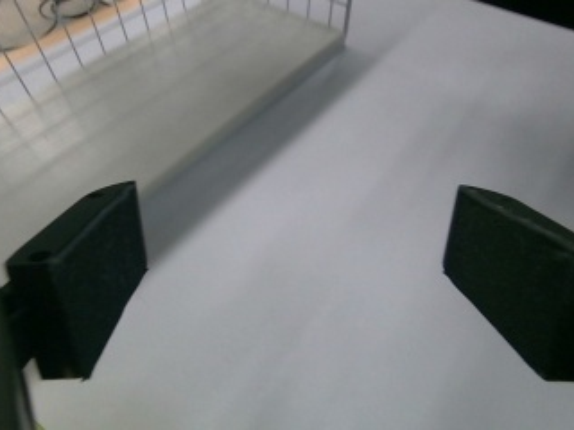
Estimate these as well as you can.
Question: How far away from the viewer does the spot at (431, 364) sit? No need to be exact.
Answer: 202 millimeters.

Question: From the camera's point of view, which is nearer: the spot at (228, 233) or the spot at (137, 339)?
Answer: The spot at (137, 339).

Question: Depth to the spot at (528, 162), please. No need to be exact.
Answer: 291 millimeters.

Question: Checking: how far is the spot at (307, 348) from my camera right now? No need to be exact.
Answer: 204 millimeters.

